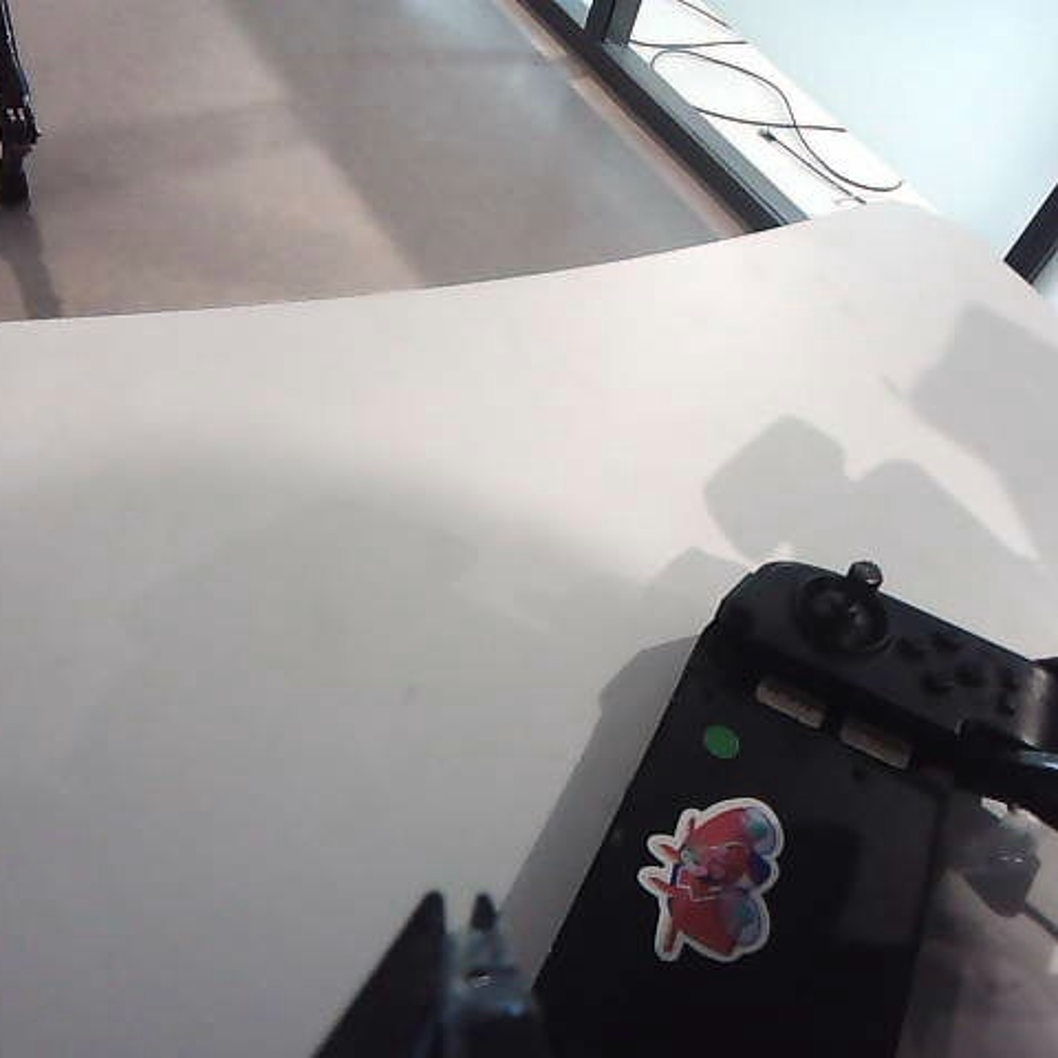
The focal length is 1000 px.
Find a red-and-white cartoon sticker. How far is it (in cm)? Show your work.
Pixel: (715, 869)
Endpoints: (710, 807), (710, 957)
Apparent size = 957 - 807 = 150 px
Physical size: about 3.7 cm
Distance = focal length * physical size / apparent size = 1000 * 3.7 / 150 = 24.7 cm
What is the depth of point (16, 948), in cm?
22.5
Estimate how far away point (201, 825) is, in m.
0.254
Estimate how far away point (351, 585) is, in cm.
31.3
